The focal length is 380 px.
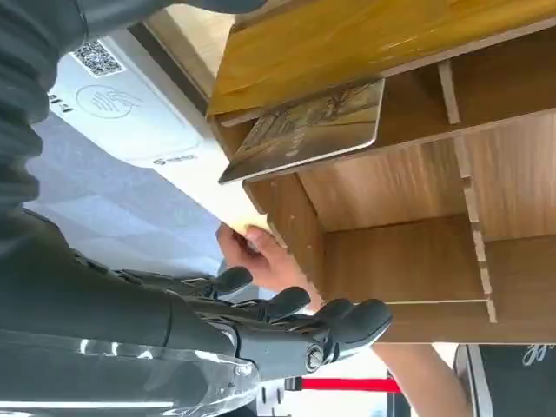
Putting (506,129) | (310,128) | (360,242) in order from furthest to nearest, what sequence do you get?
1. (360,242)
2. (506,129)
3. (310,128)

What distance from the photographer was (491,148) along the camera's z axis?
18.7cm

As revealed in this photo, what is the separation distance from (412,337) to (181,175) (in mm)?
232

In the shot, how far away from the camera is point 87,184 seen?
206.7 cm

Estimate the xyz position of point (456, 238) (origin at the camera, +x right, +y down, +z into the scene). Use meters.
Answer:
(0.104, 0.017, 0.214)

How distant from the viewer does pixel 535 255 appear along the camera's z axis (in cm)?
21.2

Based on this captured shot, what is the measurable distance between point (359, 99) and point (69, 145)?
6.297 feet

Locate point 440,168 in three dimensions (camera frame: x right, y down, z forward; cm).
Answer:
(8.9, -2.2, 20.3)

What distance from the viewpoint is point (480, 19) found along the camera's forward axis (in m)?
0.120

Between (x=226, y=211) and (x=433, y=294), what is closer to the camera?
(x=433, y=294)

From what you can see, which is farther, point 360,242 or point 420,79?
point 360,242

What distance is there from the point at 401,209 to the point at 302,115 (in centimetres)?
11.8

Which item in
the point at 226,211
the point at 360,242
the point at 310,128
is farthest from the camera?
the point at 226,211

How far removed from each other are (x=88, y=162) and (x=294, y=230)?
1.902 meters

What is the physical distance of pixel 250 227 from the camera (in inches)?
17.02

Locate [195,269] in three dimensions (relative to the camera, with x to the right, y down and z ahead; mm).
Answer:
(-723, 537, 3317)

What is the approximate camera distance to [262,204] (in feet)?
0.644

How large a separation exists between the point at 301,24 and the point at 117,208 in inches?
92.46

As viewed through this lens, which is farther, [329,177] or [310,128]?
[329,177]

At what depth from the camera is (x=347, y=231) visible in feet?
0.831

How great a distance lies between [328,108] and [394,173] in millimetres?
94

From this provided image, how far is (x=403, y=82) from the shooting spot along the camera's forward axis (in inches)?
6.47

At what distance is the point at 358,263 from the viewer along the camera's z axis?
0.781 feet
